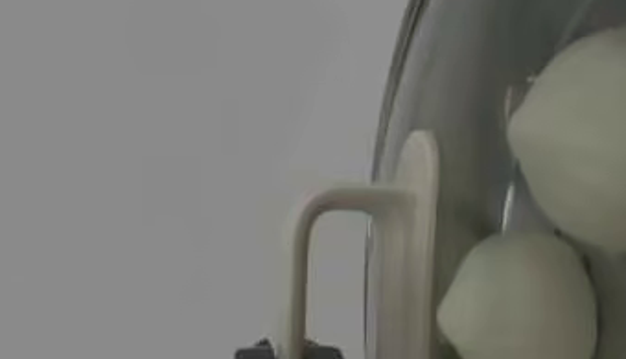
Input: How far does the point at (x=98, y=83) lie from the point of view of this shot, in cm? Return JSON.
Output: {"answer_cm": 49.4}
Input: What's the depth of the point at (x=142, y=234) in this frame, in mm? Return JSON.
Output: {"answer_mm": 519}
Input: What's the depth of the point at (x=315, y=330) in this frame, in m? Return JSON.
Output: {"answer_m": 0.536}
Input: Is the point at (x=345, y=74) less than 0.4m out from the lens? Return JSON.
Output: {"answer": false}
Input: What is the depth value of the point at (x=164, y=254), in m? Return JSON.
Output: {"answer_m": 0.521}
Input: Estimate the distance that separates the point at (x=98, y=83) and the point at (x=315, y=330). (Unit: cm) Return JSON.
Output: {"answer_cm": 28.3}
